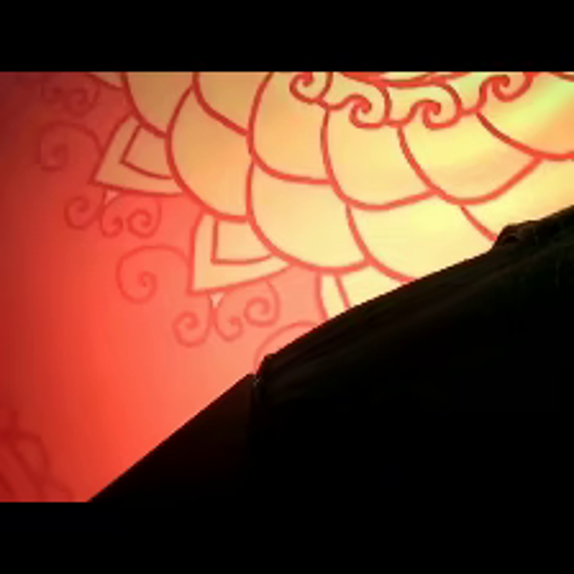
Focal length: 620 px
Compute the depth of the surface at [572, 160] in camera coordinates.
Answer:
319 millimetres
